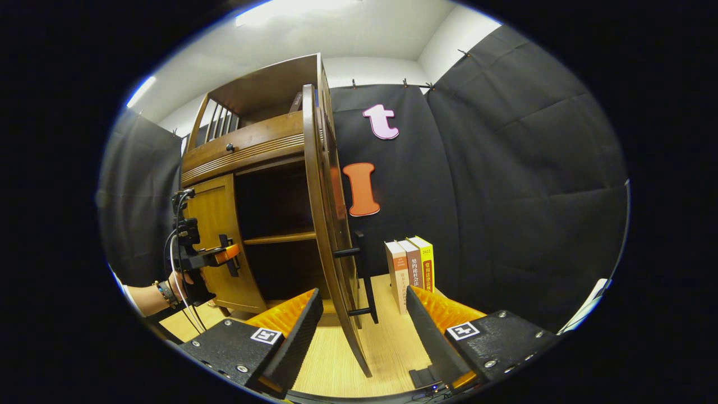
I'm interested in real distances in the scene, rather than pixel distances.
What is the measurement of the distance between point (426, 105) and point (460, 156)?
51.6 centimetres

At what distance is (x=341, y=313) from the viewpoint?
16.1 cm

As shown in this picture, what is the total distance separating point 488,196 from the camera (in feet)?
2.59

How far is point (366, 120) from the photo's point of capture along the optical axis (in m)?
1.04

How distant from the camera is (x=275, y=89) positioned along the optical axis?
692 mm

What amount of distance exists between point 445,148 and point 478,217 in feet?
1.77

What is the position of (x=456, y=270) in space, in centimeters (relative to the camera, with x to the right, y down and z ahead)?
(63.9, 47.9, 100.4)

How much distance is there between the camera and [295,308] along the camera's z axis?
106mm

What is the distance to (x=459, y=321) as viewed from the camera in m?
0.07

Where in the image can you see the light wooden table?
(392, 348)

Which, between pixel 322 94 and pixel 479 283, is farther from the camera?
pixel 479 283

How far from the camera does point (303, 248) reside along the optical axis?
0.82 metres

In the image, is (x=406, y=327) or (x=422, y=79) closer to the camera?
(x=406, y=327)

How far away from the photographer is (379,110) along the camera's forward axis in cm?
104.1

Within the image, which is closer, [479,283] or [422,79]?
[479,283]

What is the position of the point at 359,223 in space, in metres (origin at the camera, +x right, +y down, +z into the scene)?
(-0.004, 0.110, 1.019)

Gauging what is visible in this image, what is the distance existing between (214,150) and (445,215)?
3.978 feet

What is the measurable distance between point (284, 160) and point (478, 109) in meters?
1.00
